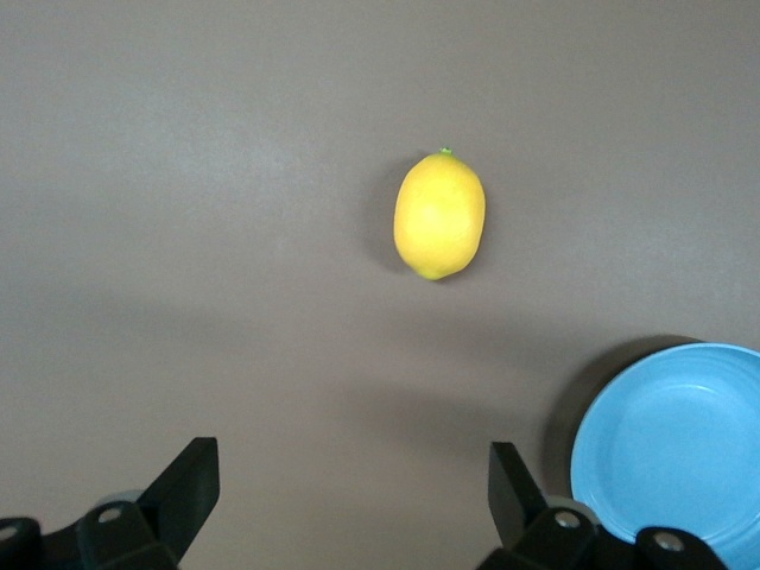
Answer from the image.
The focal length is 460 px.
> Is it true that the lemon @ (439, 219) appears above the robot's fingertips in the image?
Yes.
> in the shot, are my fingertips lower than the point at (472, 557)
No.
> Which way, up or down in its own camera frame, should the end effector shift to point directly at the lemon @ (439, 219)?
Up.
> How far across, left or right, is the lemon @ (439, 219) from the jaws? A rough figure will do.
Right: 5 centimeters.
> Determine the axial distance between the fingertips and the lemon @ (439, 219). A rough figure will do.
14 centimeters.
